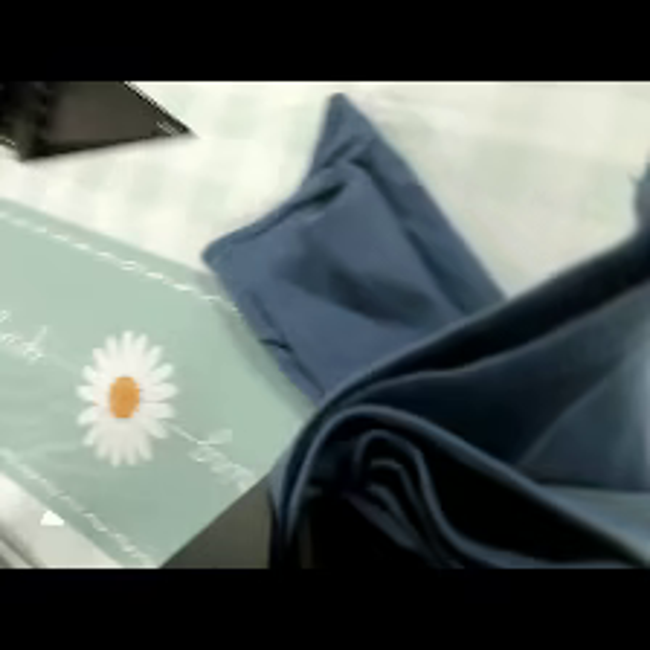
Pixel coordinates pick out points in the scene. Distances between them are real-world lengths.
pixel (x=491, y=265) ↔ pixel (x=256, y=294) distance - 18.4 centimeters
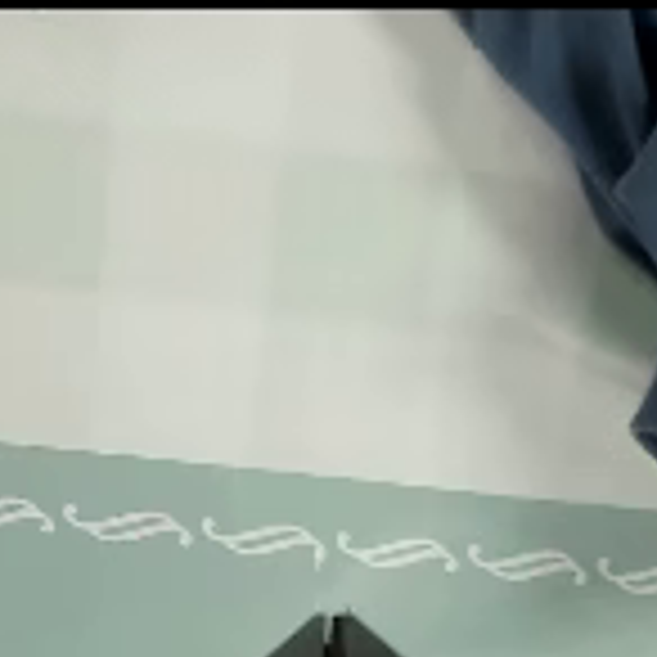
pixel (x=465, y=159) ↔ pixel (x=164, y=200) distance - 7.4 centimeters
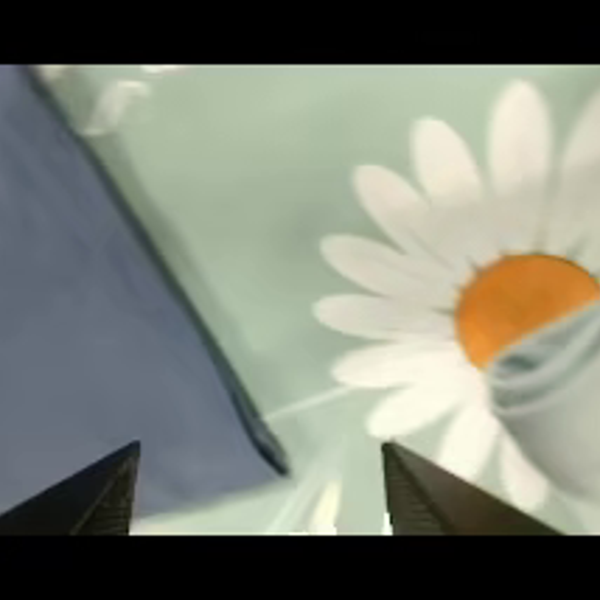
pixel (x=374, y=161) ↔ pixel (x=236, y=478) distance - 13.8 centimeters
